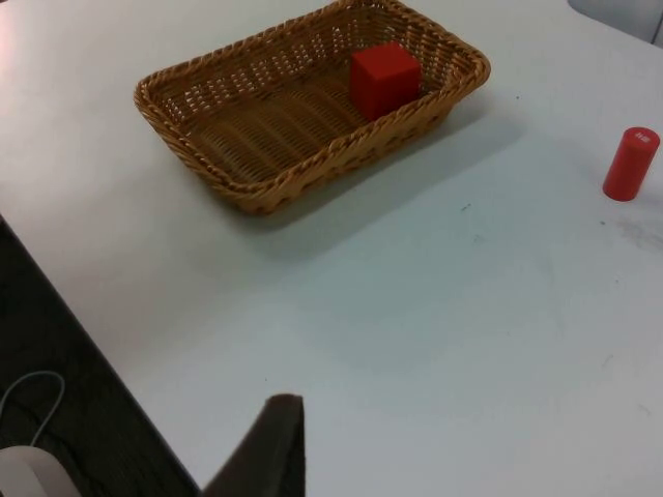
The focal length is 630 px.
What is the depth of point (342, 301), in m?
0.487
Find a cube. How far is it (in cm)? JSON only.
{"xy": [384, 78], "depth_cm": 56.9}
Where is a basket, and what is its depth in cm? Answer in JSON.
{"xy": [258, 192], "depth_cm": 48.9}
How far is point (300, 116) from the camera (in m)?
0.620
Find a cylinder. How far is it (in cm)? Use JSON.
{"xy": [631, 164], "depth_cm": 52.4}
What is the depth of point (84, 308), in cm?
48.9
